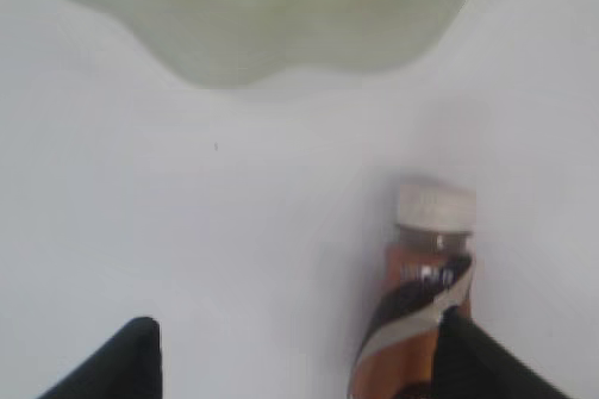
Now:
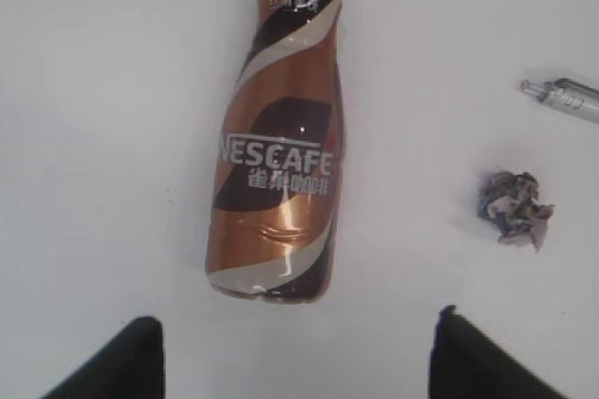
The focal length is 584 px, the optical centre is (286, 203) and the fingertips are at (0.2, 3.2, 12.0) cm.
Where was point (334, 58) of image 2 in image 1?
[469, 316]
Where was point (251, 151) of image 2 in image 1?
out of view
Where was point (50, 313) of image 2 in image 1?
out of view
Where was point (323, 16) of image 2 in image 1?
[455, 290]
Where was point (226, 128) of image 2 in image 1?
[355, 390]
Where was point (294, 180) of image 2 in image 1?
out of view
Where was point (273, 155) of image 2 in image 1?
out of view
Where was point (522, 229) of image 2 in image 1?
out of view
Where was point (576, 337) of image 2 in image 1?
out of view
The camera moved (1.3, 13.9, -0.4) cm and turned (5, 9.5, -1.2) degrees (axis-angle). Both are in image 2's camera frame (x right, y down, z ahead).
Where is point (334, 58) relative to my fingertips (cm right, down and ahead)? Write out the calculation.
Match in image 1: (469, 316)
Lens distortion: small
With the camera's turn undone = (469, 316) rotated by (-5, -9.5, 1.2) degrees = (367, 368)
Parallax in y = 368 − 58 = 310 px
Pixels from centre = 368 − 203 = 165 px
Depth = (focal length × move down − pixels from centre × move ahead) / parallax = (584 × 13.9 − 165 × (-0.4)) / 310 = (8117.6 − (-66)) / 310 = 8183.6 / 310 = 26.4 cm
Right of the camera = (x − centre x) × depth / focal length = (334 − 286) × 26.4 / 584 = 2.2 cm
Down from the camera = (y − centre y) × depth / focal length = (58 − 203) × 26.4 / 584 = -6.6 cm
Offset = (right, down, depth) − fingertips = (2.2, -6.6, 26.4) − (0.2, 3.2, 12.0) = (2.0, -9.8, 14.4) cm
Between the fingers? no
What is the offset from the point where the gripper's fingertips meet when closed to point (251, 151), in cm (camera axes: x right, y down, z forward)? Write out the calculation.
Match in image 1: out of view, so can't triangulate
Estimated depth ≈ 24.3 cm
Right of the camera = (x − centre x) × depth / focal length = (251 − 286) × 24.3 / 584 = -1.5 cm
Down from the camera = (y − centre y) × depth / focal length = (151 − 203) × 24.3 / 584 = -2.2 cm
Offset = (right, down, depth) − fingertips = (-1.5, -2.2, 24.3) − (0.2, 3.2, 12.0) = (-1.7, -5.4, 12.3) cm
Between the fingers? no
